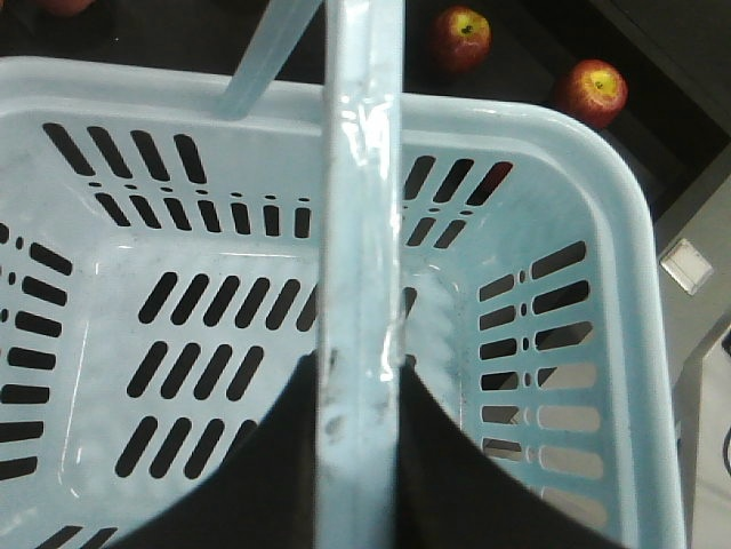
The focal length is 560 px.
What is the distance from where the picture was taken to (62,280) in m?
0.30

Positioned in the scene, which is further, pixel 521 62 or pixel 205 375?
pixel 521 62

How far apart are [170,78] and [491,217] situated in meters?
0.16

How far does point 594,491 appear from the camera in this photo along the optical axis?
0.21 m

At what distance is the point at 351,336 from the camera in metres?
0.09

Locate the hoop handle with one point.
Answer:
(363, 228)

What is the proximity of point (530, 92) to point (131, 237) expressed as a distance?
1.754ft

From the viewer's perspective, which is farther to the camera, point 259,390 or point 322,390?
point 259,390

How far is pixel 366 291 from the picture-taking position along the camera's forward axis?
9.2 cm

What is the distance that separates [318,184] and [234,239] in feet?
0.30

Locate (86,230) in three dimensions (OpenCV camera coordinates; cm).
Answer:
(-14.4, -1.2, 30.7)

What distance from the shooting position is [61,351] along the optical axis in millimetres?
303

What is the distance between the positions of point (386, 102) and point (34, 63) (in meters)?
0.16

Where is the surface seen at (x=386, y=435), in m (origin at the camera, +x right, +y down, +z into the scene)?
(0.005, 0.027, 0.082)

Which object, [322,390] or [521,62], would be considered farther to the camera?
[521,62]

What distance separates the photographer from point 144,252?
0.33 meters

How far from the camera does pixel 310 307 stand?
1.093 feet

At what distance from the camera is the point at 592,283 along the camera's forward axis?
8.74 inches
